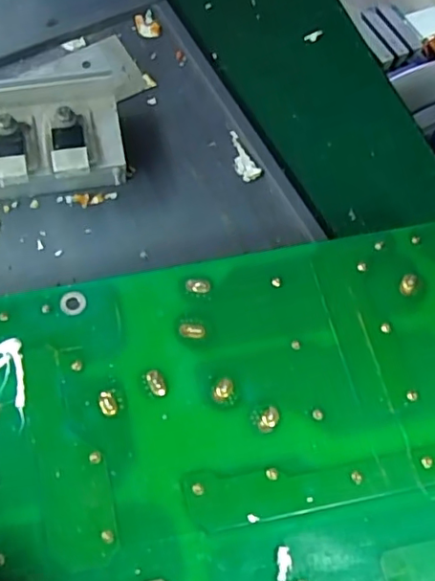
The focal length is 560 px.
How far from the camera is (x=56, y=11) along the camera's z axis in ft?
0.70

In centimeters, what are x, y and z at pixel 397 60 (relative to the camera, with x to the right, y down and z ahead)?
(29.2, -37.8, 98.6)

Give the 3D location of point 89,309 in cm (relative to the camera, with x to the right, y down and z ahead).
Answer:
(-3.1, 0.5, 13.2)

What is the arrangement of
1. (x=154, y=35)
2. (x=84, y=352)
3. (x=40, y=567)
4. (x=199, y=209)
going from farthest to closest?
1. (x=154, y=35)
2. (x=199, y=209)
3. (x=84, y=352)
4. (x=40, y=567)

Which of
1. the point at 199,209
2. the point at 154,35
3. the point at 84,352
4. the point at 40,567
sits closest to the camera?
the point at 40,567

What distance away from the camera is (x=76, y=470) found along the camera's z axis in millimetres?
116

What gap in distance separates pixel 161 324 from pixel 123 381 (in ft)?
0.05

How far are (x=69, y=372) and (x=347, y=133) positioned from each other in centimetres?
13.5

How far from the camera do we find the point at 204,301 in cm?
13.6

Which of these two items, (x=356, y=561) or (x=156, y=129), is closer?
(x=356, y=561)

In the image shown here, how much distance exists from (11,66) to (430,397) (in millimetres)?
175

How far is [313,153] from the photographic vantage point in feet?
0.66

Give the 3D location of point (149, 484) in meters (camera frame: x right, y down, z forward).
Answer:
(-0.014, 0.041, 0.117)

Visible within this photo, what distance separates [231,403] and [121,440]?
0.03m

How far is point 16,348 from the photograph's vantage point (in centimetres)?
12.5

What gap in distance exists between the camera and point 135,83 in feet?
0.66

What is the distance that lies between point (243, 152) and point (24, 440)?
0.12m

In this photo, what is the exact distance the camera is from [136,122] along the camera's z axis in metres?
0.20

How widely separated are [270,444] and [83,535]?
1.73 inches

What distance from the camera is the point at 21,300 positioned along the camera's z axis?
13.0cm

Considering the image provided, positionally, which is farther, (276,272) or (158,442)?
(276,272)

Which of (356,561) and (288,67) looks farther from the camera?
(288,67)

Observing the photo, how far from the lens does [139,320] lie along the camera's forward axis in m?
0.13
